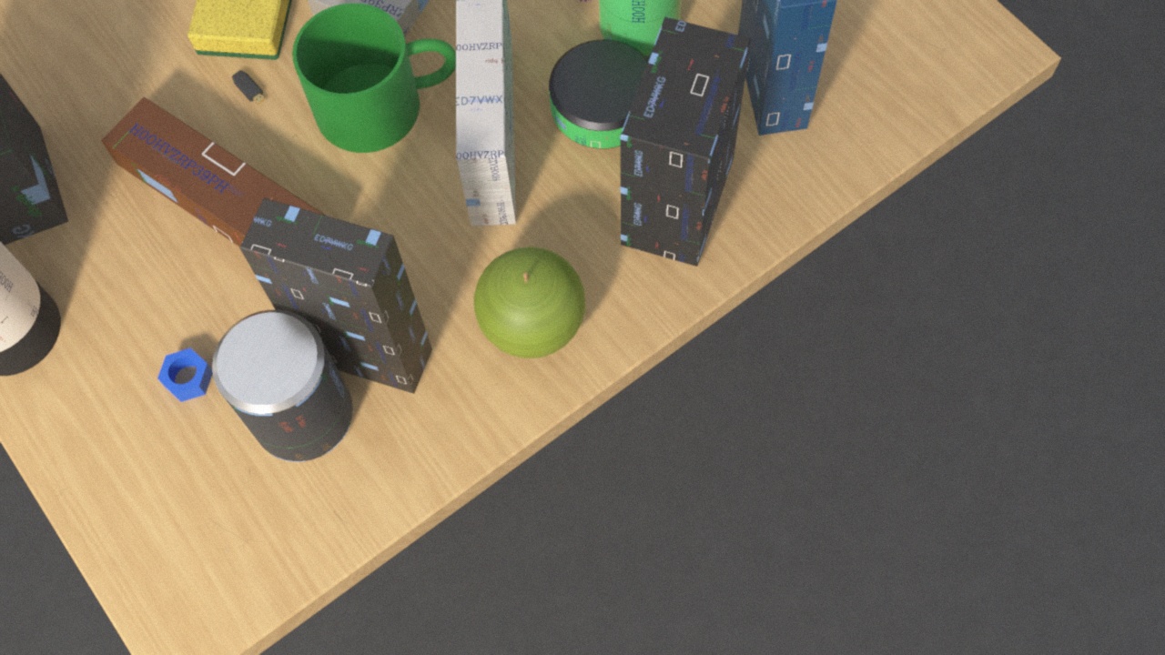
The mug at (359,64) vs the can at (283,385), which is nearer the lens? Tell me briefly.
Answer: Pretty sure it's the can.
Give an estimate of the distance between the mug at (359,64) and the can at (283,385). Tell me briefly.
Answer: That's roughly 33.9 centimeters.
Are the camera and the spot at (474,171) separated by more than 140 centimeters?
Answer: No
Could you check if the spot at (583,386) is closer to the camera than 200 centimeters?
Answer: Yes
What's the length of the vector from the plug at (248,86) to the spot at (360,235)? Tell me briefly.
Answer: That's roughly 32.3 centimeters.
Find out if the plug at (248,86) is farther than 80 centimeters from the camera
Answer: Yes
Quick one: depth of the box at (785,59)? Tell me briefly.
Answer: About 97.2 centimeters.
